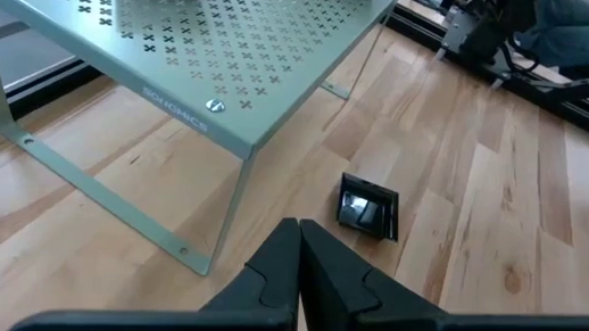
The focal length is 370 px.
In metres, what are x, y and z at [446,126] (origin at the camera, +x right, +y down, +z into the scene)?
(0.206, -0.052, 0.517)

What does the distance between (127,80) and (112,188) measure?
0.491ft

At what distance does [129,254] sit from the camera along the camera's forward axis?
0.269 metres

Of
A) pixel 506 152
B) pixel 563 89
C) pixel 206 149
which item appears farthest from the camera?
pixel 563 89

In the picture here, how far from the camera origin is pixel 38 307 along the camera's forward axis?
226mm

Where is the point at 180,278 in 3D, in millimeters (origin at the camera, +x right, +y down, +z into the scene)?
(-86, 85, 269)

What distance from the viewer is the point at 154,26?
210mm

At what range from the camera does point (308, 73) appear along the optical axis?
22.5 centimetres

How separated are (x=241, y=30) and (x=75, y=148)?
192mm

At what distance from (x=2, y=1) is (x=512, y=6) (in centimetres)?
64.1

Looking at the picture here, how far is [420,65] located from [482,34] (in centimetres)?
11.8

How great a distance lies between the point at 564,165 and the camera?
0.546 metres

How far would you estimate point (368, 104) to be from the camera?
1.630 ft

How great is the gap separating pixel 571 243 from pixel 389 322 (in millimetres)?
495

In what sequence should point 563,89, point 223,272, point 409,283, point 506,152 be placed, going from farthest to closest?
point 563,89, point 506,152, point 409,283, point 223,272

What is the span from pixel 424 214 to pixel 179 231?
25.1 cm

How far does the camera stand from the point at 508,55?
0.637 metres

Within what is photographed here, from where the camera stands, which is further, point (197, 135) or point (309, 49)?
point (197, 135)

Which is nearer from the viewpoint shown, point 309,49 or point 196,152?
point 309,49

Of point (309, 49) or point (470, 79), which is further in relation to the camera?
point (470, 79)

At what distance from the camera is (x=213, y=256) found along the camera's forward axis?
0.850 ft

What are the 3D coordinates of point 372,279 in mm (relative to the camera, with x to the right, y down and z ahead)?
(15, 22, 70)

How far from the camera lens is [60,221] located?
26.8cm
